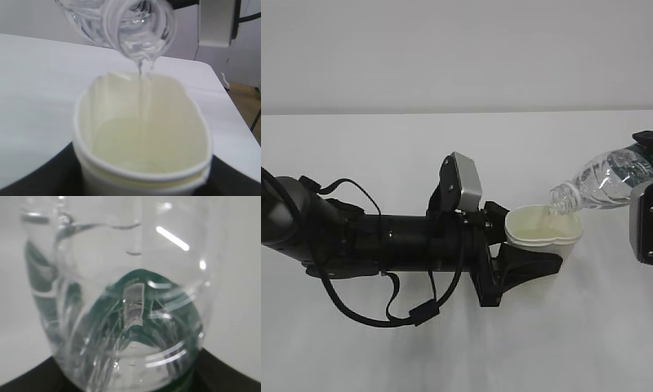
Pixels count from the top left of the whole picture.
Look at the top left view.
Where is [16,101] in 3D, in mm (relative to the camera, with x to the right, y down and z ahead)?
(-163, 15, 291)

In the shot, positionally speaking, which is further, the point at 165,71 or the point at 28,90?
the point at 165,71

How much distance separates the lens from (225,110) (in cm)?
32.5

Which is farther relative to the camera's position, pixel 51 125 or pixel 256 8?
pixel 256 8

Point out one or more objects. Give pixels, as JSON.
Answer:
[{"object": "water", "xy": [142, 77]}]

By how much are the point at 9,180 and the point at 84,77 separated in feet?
0.712

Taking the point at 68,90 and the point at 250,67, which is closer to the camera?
the point at 68,90

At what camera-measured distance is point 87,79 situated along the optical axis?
0.371 m

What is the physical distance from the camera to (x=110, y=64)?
1.445 ft

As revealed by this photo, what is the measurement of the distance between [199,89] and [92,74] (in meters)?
0.206

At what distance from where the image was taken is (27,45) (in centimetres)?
48.0

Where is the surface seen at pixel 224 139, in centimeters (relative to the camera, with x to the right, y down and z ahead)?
(12.2, 6.3, 26.3)

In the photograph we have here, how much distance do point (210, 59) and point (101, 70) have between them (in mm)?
1296

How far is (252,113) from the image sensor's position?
1321 mm

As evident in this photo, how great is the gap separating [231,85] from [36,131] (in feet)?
5.515

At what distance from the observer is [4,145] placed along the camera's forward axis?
0.221m

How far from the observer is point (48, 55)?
1.462ft

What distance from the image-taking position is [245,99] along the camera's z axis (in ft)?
4.839
